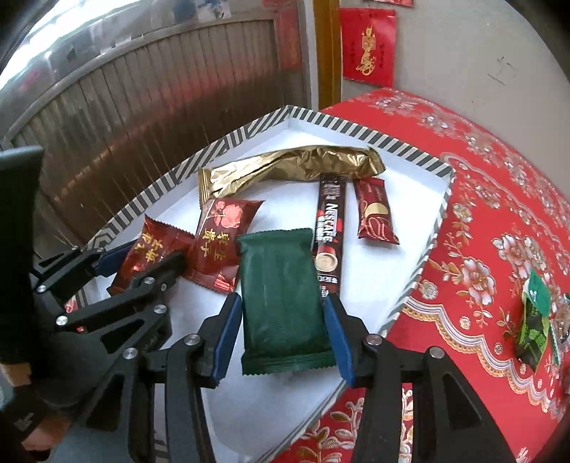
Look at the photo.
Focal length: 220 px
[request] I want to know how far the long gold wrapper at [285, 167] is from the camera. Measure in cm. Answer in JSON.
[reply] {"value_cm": 19.1}
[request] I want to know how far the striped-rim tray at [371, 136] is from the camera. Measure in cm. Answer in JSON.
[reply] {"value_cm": 20.7}
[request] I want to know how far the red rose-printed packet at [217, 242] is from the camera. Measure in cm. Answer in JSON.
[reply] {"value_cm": 15.5}
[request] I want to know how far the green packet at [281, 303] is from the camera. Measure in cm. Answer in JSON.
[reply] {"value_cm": 11.5}
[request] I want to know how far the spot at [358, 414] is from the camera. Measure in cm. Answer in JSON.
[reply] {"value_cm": 9.6}
